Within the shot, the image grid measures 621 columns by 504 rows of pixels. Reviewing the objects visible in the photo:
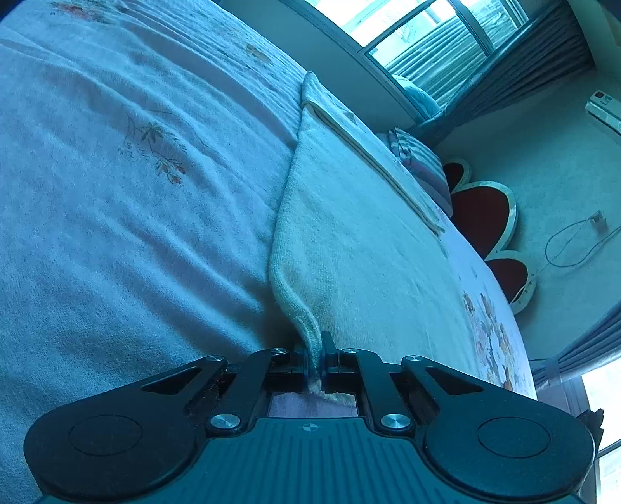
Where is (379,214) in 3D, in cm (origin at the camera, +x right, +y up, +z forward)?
(8.8, 6.8, 34.5)

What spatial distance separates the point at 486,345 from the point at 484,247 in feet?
4.625

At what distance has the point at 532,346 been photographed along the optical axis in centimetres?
116.6

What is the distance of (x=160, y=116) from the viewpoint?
157 mm

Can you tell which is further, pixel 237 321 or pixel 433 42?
pixel 433 42

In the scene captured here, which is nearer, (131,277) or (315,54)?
(131,277)

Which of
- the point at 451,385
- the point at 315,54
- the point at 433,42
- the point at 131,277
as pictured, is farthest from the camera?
the point at 433,42

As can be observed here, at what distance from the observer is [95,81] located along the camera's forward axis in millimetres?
119

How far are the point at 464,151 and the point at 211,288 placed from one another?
2587mm

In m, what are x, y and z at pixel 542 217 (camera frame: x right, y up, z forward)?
(1.485, 0.330, 1.377)

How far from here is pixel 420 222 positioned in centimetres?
50.8

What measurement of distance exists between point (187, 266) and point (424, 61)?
377.8 cm

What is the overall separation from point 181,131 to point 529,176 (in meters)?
2.232

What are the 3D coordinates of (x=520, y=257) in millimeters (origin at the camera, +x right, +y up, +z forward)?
(1236, 73, 1361)

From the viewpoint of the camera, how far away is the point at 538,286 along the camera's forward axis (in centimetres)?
126.7

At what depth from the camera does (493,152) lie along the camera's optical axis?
1.879 meters

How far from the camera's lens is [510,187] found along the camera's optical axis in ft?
5.449

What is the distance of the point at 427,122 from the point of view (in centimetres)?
194.3

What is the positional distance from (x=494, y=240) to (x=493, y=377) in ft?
4.822

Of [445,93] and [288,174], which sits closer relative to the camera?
[288,174]

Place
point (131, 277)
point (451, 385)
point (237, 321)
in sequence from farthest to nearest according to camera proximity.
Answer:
point (237, 321) > point (131, 277) > point (451, 385)

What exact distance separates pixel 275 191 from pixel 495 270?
1692 mm

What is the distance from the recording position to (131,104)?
0.138 meters
